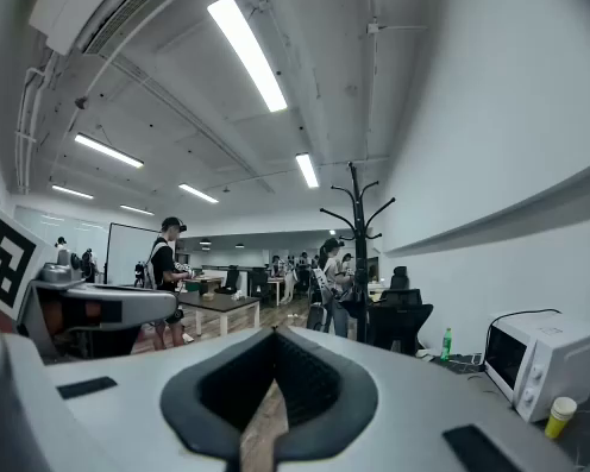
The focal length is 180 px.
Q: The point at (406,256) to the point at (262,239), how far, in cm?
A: 370.5 cm
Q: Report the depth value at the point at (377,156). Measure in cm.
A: 291.4 cm
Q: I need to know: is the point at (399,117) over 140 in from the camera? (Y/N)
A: N
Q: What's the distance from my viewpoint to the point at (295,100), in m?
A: 2.141 m
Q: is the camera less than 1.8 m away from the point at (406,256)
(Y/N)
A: N
